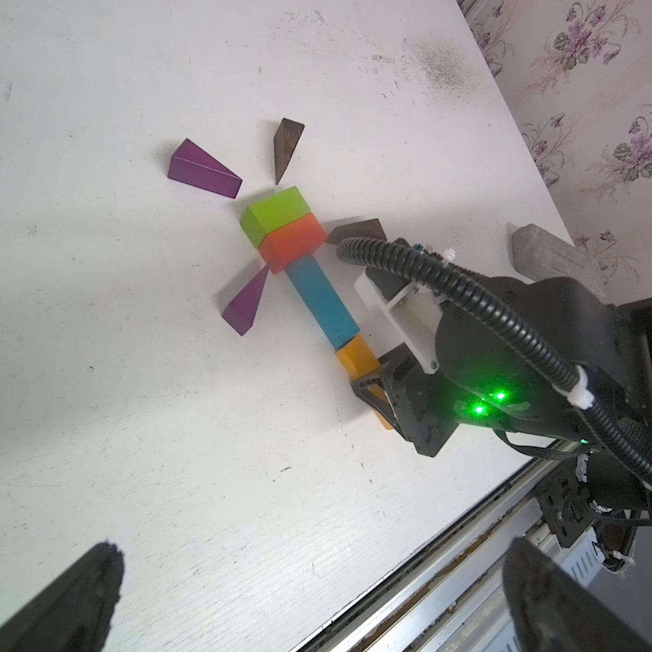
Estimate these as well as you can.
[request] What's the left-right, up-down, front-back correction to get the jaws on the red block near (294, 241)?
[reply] left by 18 millimetres, up by 0 millimetres and forward by 306 millimetres
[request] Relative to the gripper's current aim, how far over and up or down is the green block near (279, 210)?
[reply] left by 32 millimetres and up by 25 millimetres
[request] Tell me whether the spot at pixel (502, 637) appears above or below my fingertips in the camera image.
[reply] below
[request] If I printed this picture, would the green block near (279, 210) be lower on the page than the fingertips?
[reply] no
